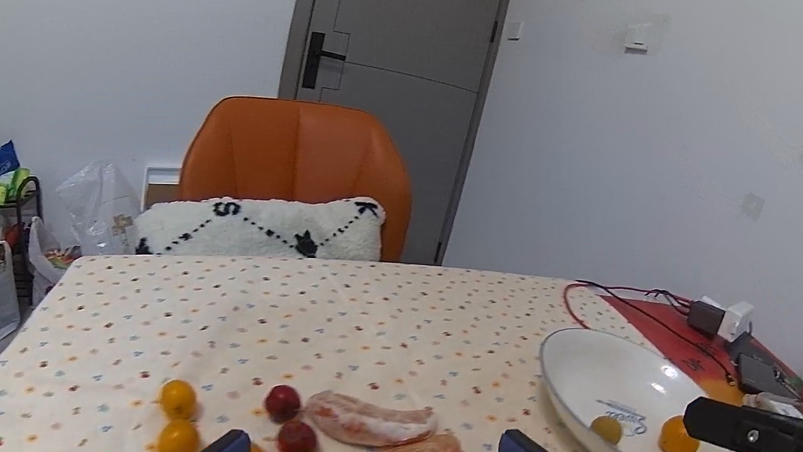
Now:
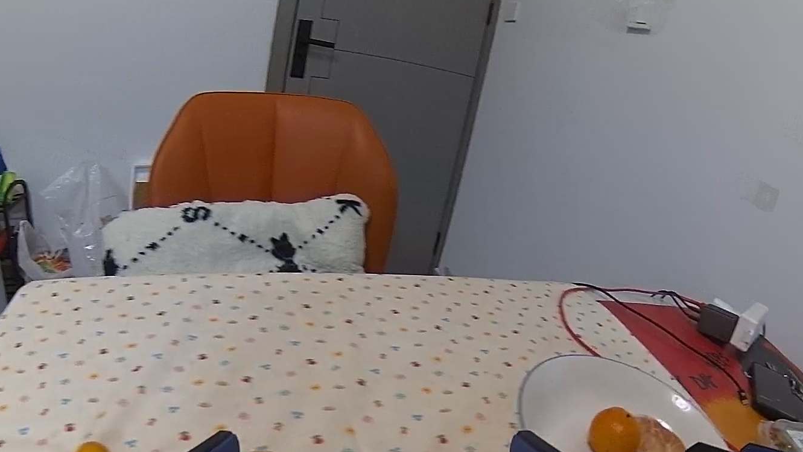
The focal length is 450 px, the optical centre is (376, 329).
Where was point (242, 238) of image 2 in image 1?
[269, 233]
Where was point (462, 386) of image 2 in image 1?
[487, 352]
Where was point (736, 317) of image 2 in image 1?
[723, 312]
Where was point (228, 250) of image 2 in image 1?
[256, 244]
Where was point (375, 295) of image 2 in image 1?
[405, 280]
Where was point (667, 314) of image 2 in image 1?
[660, 310]
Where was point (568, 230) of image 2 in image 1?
[566, 239]
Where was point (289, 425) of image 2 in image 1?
[347, 375]
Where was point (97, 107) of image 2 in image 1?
[112, 109]
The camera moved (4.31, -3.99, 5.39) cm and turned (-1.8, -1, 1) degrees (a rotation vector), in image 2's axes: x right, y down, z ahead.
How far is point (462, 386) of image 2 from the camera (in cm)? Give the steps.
Same point in image 1: (487, 352)
Lens distortion: small
Without the rotation = (487, 352) rotated by (1.8, 1, -1) degrees = (496, 336)
Shift in y = 336 - 386 = -50 px
Pixels from centre = 336 - 329 = 7 px
Depth = (focal length · move down - pixels from centre · move ahead) / shift = (450 · (-3.99) - 7 · 5.39) / (-50) = (-1795.5 - 37.73) / (-50) = -1833.23 / (-50) = 36.7 cm
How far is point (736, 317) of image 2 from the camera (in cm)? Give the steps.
Same point in image 1: (723, 312)
Lens distortion: too large to triangulate
Estimated depth ≈ 51.4 cm
